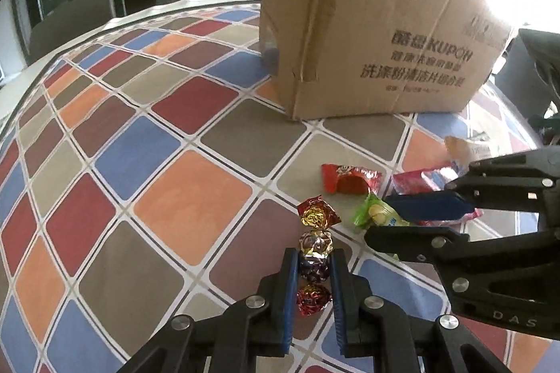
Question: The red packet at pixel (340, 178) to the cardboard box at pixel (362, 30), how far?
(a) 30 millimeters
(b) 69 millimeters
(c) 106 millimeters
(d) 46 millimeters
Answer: c

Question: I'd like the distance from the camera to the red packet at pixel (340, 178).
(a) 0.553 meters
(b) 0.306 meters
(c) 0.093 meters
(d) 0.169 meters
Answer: d

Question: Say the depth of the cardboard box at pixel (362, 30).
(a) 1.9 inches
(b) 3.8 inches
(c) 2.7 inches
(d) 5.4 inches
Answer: d

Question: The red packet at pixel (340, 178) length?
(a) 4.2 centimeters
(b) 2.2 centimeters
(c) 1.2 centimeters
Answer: a

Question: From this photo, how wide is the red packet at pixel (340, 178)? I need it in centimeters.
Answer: 1.9 centimeters

